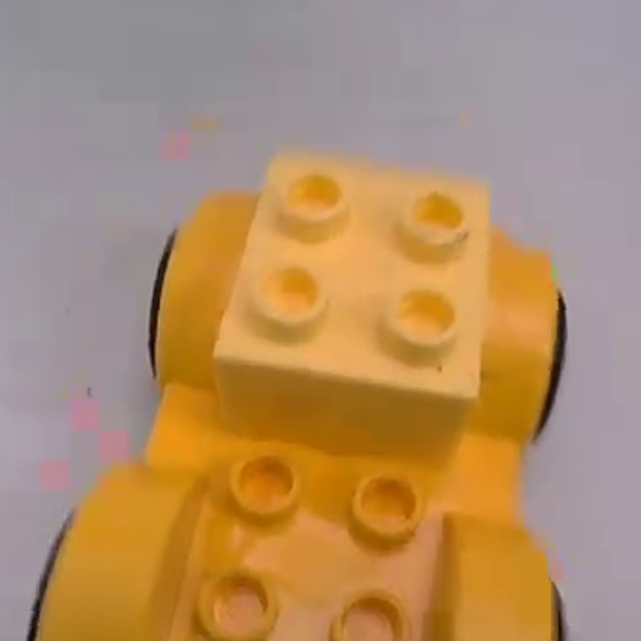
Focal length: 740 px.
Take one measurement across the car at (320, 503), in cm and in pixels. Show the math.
True size ≈ 5.5 cm
Endpoints: (94, 485), (523, 521)
Size in the image = √((523 − 94)² + (521 − 485)²) = 431 px
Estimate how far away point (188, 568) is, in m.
0.088
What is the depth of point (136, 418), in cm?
12.4
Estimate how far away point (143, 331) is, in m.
0.133
